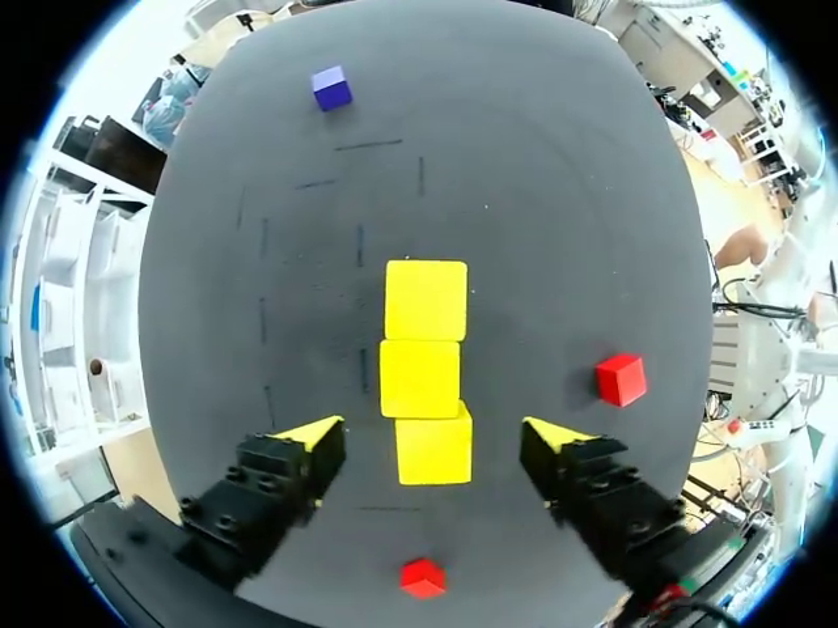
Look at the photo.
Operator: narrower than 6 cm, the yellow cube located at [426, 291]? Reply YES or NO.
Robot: YES
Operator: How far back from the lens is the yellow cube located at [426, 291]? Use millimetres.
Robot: The yellow cube located at [426, 291] sits about 103 mm away.
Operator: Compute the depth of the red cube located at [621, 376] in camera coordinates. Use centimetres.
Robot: About 16.2 cm.
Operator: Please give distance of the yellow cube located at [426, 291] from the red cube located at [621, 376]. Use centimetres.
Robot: Estimated: 15.9 cm.
